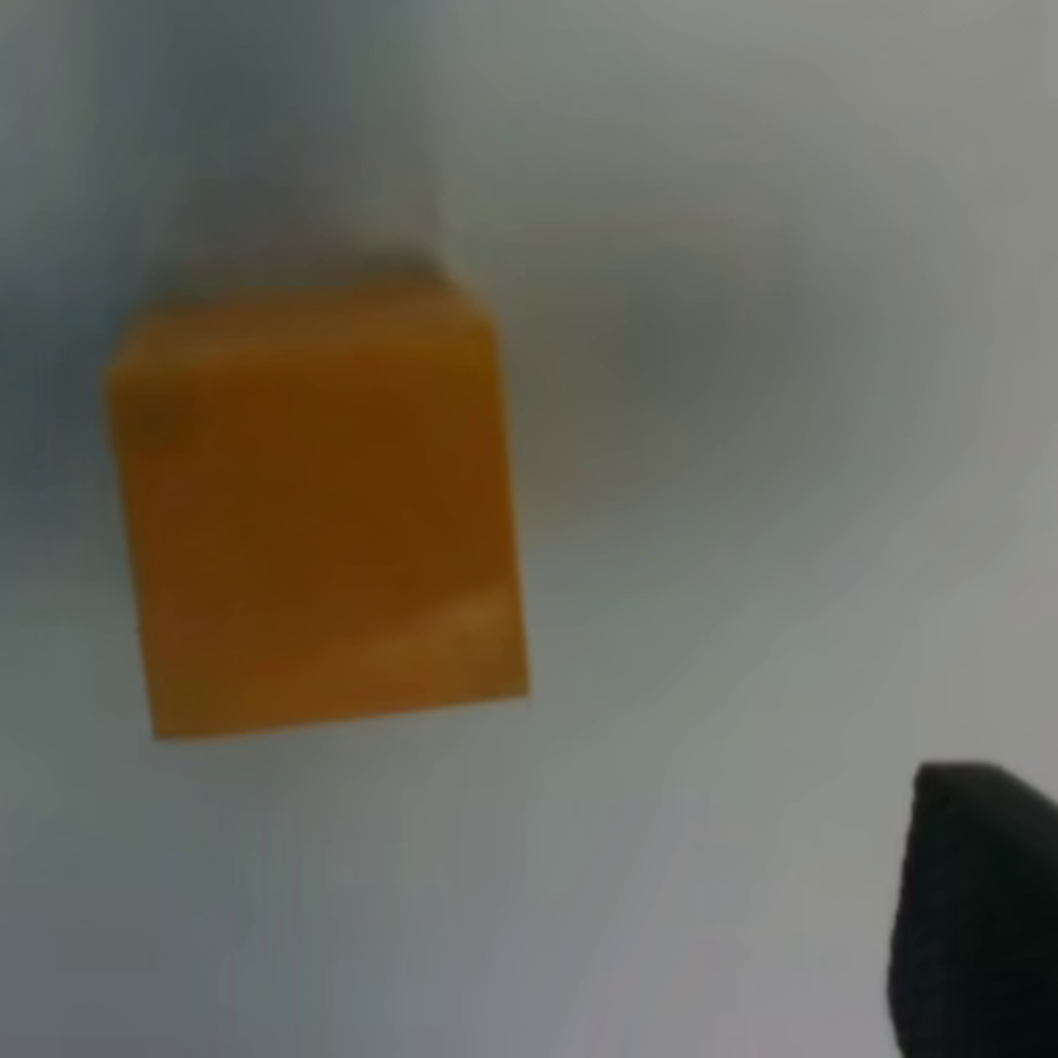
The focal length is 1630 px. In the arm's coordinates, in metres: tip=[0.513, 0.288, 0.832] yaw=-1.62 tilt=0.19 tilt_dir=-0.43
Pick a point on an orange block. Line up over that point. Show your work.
Orange block: at (309, 438)
Where the gripper would land: (369, 619)
Offset right in the image ≈ -0.006 m
Offset up in the image ≈ 0.019 m
Image right, in the arm's axes = (cos(yaw), sin(yaw)) = (cos(-1.62), sin(-1.62)) = (-0.049, -0.999)
Image up, in the arm's axes = (-sin(yaw), cos(yaw)) = (0.999, -0.049)
Move = offset right × image right + offset up × image up = -0.006 × (-0.049, -0.999) + 0.019 × (0.999, -0.049) = (0.019, 0.005) m
Target = tip + move = (0.513, 0.288) + (0.019, 0.005) = (0.532, 0.293) m
Length of the move = √(0.019² + 0.005²) = 0.01965 m
Lined up to begin with (within 0.02 m)? 0.01965 < 0.02, so yes
